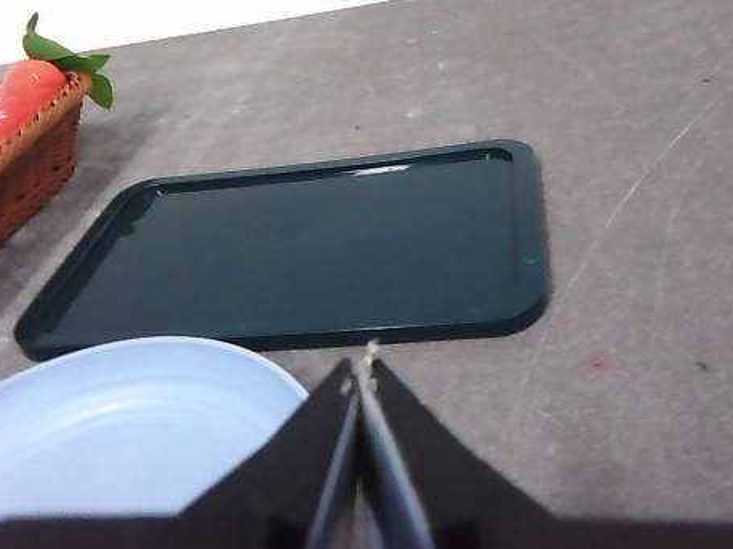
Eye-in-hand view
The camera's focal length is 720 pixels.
Along the viewing direction, how far away is the spot at pixel <111, 274>?

40.4cm

What's the as-the-crow-flies distance from the dark tray located at <300, 250> to the spot at pixel <138, 85>?

36.4cm

How far back from the lens is the spot at pixel <324, 42>?

64.7cm

Along the viewing direction, how far away is the dark tray located at <300, 250>?

38.3cm

If I'm looking through this camera, how far away is the spot at pixel <138, 85>?

65.8cm

What's the camera's distance to the spot at pixel <224, 114>?

56.2cm

